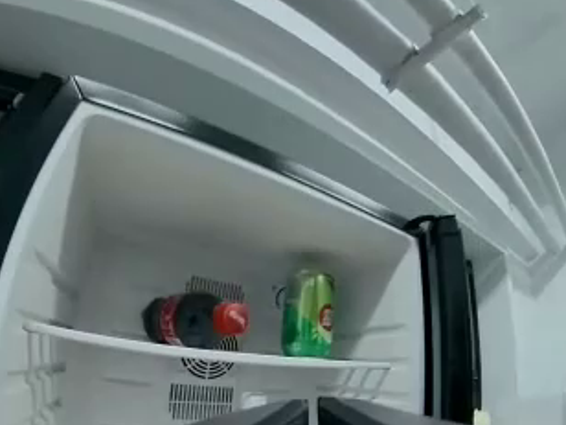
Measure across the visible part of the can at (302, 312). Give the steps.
True size ≈ 6.1 cm
Opposite edges: (284, 311), (334, 314)
Apparent size = √((334 − 284)² + (314 − 311)²) = 50 px
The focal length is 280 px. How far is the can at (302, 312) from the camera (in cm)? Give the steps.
Distance from the camera = focal length × true size / apparent size = 280 × 6.1 / 50 = 34.2 cm
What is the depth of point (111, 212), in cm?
27.1
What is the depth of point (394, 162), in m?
1.160
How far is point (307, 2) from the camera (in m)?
0.660
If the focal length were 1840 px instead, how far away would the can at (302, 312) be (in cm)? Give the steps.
Distance from the camera = focal length × true size / apparent size = 1840 × 6.1 / 50 = 224.5 cm
